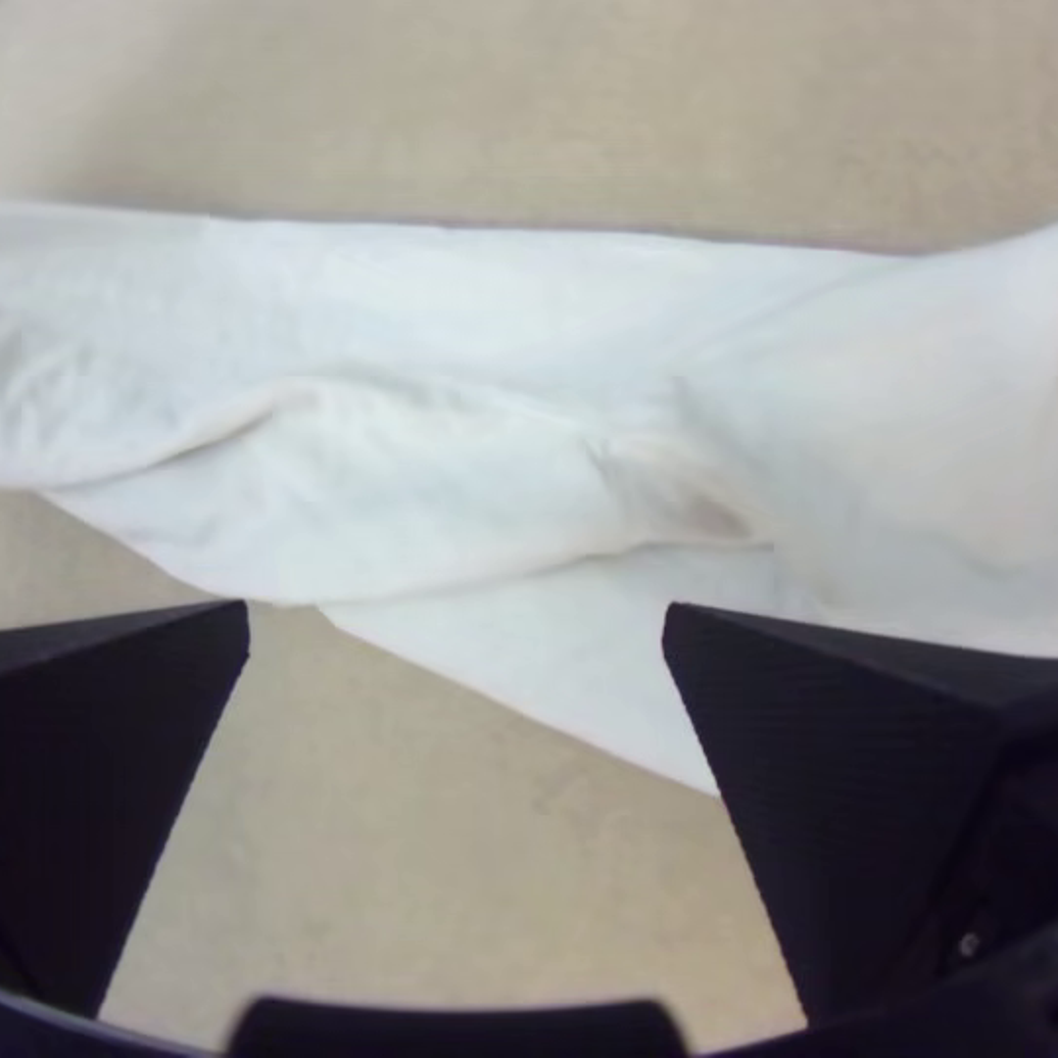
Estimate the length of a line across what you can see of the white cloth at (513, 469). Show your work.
Real size ≈ 14.5 cm
Edge pixels: (513, 233), (513, 709)
Size in pixels = 709 - 233 = 476 px
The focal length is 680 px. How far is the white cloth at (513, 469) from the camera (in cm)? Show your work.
Distance = focal length * real size / size in pixels = 680 * 14.5 / 476 = 20.7 cm
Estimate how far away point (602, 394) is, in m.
0.19
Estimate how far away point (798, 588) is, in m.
0.17
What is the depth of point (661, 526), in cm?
18.1
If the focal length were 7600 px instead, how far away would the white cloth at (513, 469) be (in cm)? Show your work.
Distance = focal length * real size / size in pixels = 7600 * 14.5 / 476 = 231.5 cm
